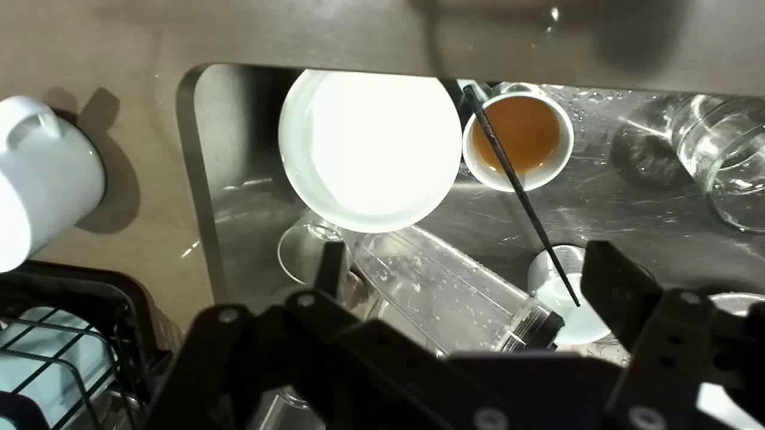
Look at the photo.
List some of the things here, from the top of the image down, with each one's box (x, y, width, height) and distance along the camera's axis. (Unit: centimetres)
1. metal sink: [178, 64, 587, 248], 43.2 cm
2. white bowl: [279, 70, 182, 163], 41.5 cm
3. white cup: [458, 79, 116, 113], 38.5 cm
4. black chopstick: [463, 85, 117, 221], 34.6 cm
5. clear drinking glass: [671, 95, 94, 138], 32.8 cm
6. white mug: [0, 96, 106, 176], 25.8 cm
7. clear drinking glass: [277, 211, 74, 74], 48.5 cm
8. clear plastic container: [353, 226, 209, 128], 39.5 cm
9. black dish rack: [0, 262, 171, 168], 34.9 cm

